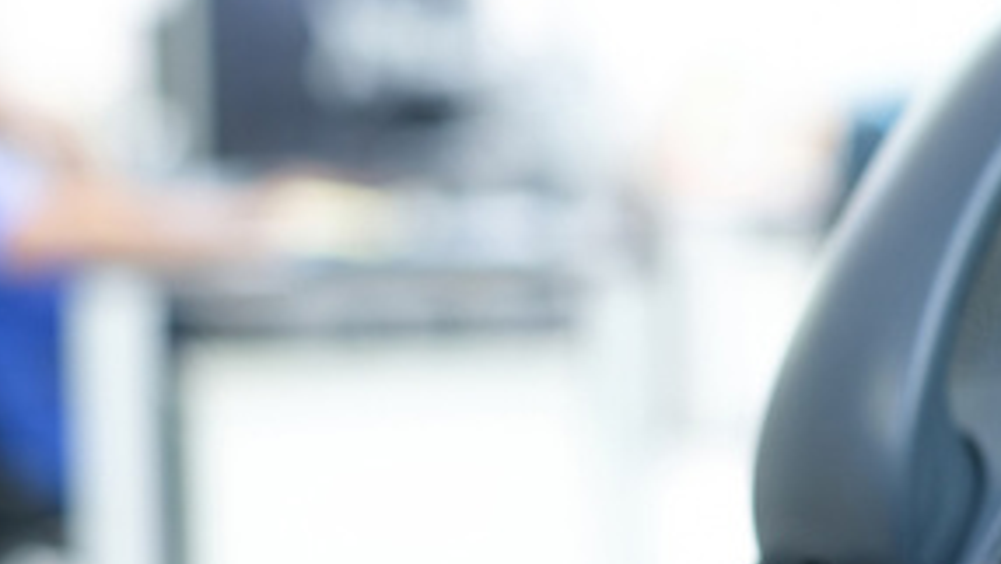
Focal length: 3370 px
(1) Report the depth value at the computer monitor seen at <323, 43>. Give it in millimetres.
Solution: approx. 3760 mm
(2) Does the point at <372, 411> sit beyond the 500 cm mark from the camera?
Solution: no
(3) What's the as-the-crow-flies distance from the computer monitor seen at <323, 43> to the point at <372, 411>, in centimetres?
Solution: approx. 60.8 cm
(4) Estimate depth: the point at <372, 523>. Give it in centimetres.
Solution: approx. 333.2 cm
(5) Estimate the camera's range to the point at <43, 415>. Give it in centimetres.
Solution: approx. 366.1 cm
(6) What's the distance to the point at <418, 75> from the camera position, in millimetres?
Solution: approx. 3853 mm
